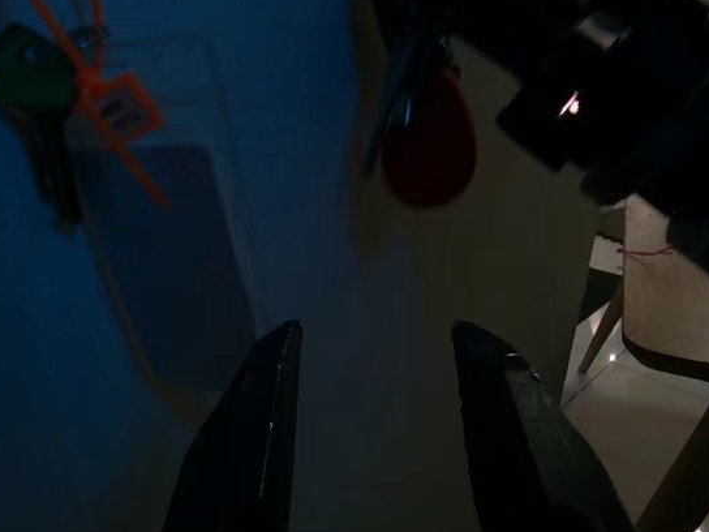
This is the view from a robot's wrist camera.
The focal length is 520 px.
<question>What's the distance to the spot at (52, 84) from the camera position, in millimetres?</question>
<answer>121 millimetres.</answer>
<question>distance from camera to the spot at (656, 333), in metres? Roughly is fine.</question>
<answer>0.49 metres.</answer>
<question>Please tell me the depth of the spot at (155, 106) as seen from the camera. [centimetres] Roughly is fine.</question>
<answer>13 centimetres.</answer>
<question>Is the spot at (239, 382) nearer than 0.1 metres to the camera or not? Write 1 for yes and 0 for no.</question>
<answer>1</answer>
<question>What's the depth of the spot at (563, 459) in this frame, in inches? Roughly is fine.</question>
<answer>3 inches.</answer>
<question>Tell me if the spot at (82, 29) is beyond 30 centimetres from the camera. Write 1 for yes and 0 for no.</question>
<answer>0</answer>
